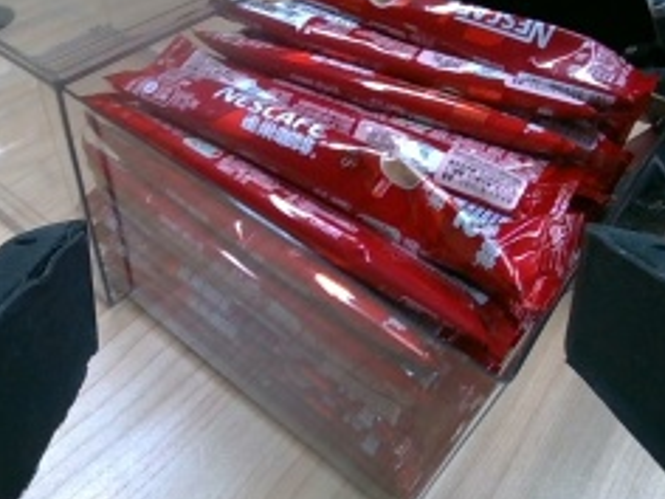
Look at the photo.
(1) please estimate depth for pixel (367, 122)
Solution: around 19.7 cm
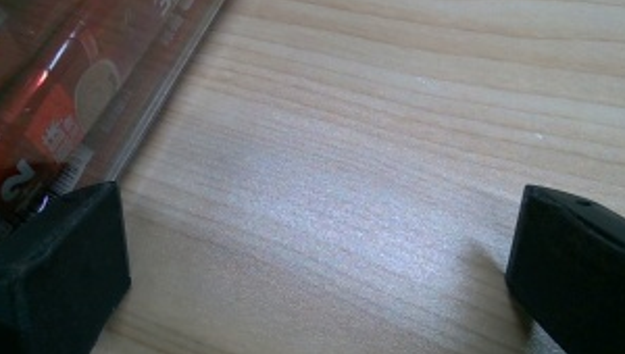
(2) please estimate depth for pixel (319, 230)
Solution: around 12.9 cm
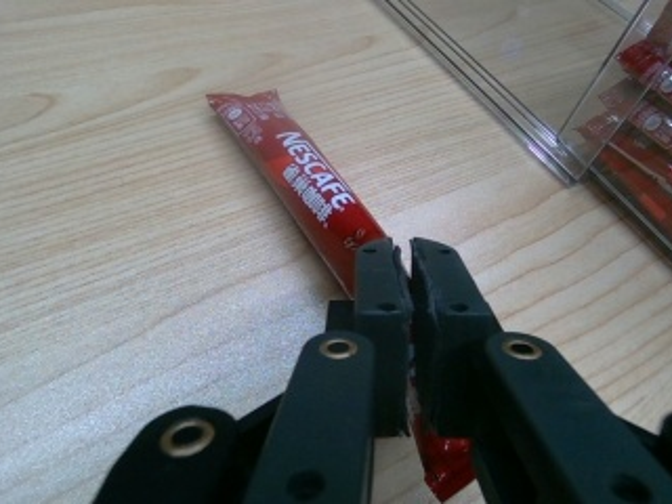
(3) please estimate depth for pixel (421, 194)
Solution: around 15.7 cm
